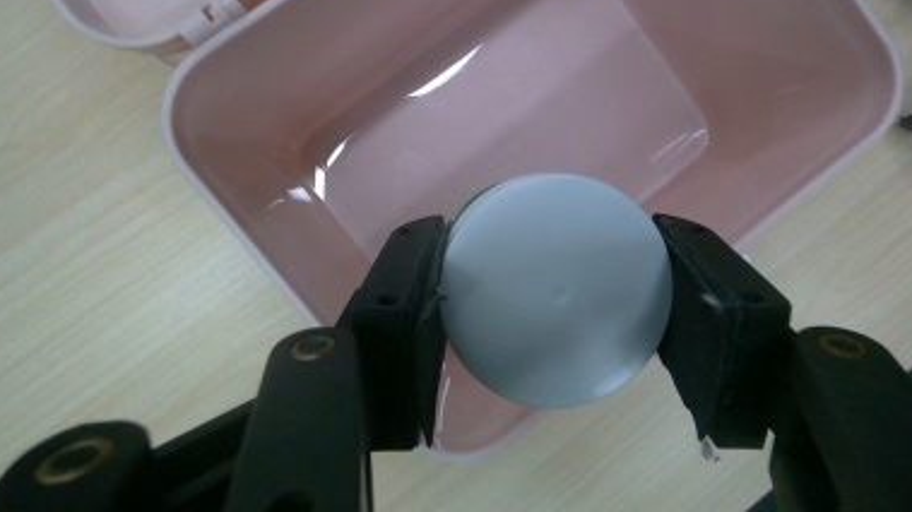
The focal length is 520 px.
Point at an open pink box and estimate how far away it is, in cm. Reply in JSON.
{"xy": [234, 131], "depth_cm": 20.7}
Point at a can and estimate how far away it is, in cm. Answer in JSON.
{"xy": [554, 289], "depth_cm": 8.5}
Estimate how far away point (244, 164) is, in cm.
20.9
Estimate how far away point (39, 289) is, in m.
0.268
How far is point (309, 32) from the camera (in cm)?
19.3
